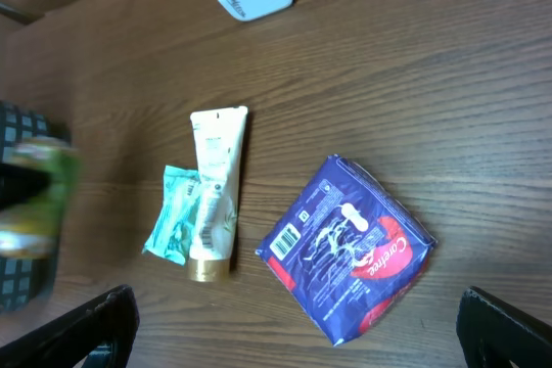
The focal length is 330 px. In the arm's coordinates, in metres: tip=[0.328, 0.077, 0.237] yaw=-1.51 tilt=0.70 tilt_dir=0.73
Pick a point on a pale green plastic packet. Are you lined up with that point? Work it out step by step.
Pale green plastic packet: at (168, 243)
Where the gripper would land if it went straight down: (407, 248)
Error right in the picture: about -0.274 m
Error up in the picture: about -0.008 m
Picture right, in the arm's axes = (cos(yaw), sin(yaw)) = (cos(-1.51), sin(-1.51)) = (0.061, -0.998)
Picture up, in the arm's axes = (-sin(yaw), cos(yaw)) = (0.998, 0.061)
Move = error right * picture right + error up * picture up = -0.274 * (0.061, -0.998) + (-0.008) * (0.998, 0.061) = (-0.025, 0.273) m
Goal = tip + move = (0.328, 0.077) + (-0.025, 0.273) = (0.303, 0.350) m
Length of the move = sqrt((-0.025)^2 + 0.273^2) = 0.274 m
Lined up (within 0.02 m)? 0.274 >= 0.02, so no
